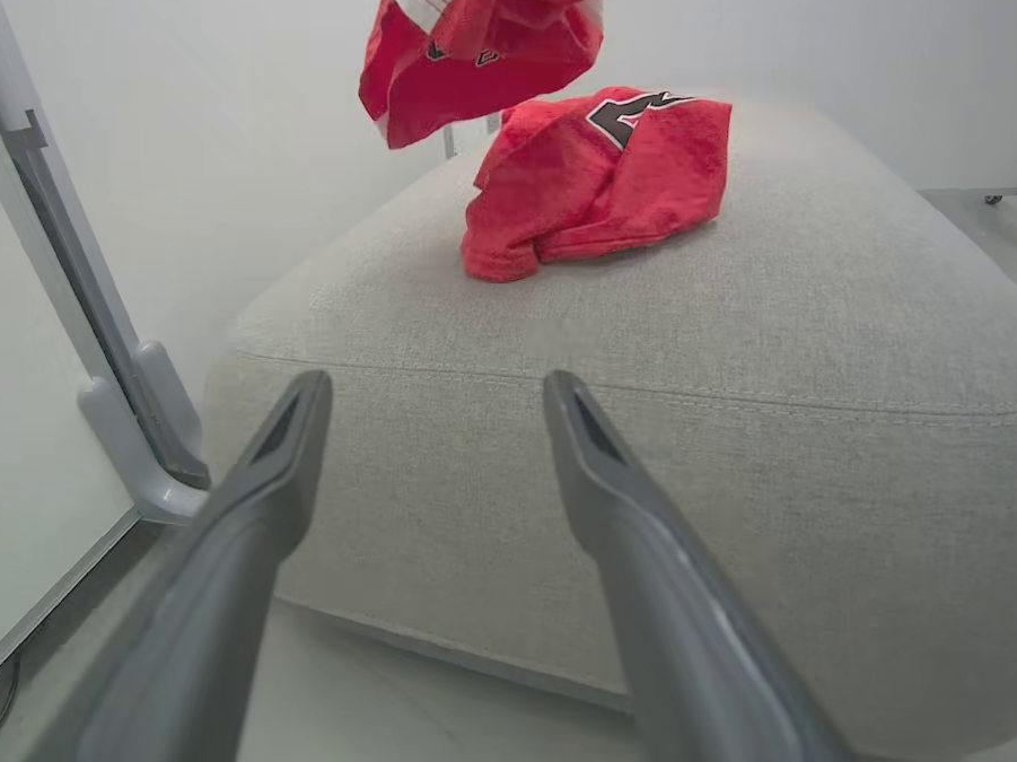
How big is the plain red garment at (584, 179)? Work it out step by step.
Real span ≈ 17.0 cm
Endpoints: (474, 198), (726, 155)
Span in the image = √((726 - 474)² + (198 - 155)²) = 256 px
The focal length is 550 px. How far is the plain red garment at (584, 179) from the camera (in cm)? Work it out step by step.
Depth = focal length · real span / span in the image = 550 · 17.0 / 256 = 36.5 cm
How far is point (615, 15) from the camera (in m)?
1.12
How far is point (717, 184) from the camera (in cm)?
36.4
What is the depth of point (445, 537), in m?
0.34
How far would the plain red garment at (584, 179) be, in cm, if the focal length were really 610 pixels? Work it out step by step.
Depth = focal length · real span / span in the image = 610 · 17.0 / 256 = 40.5 cm
